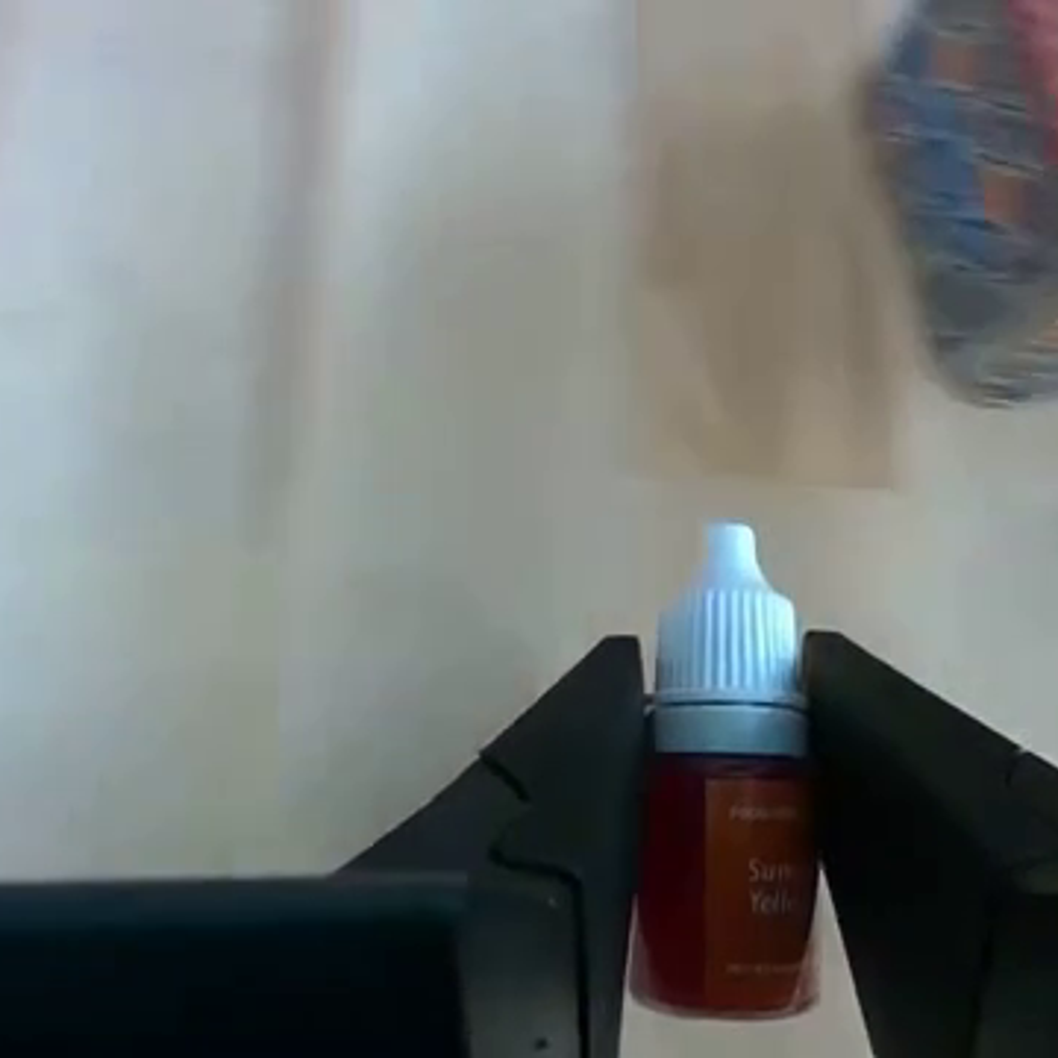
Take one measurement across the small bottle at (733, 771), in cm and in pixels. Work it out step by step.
Real size ≈ 1.5 cm
Endpoints: (650, 771), (809, 771)
Size in the image = 809 − 650 = 159 px
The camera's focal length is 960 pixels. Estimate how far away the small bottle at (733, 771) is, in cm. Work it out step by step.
Depth = focal length × real size / size in the image = 960 × 1.5 / 159 = 9.1 cm
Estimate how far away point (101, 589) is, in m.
0.12
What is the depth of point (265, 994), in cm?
3.5
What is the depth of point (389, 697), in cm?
12.1
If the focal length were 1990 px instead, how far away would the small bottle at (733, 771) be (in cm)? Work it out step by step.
Depth = focal length × real size / size in the image = 1990 × 1.5 / 159 = 18.8 cm
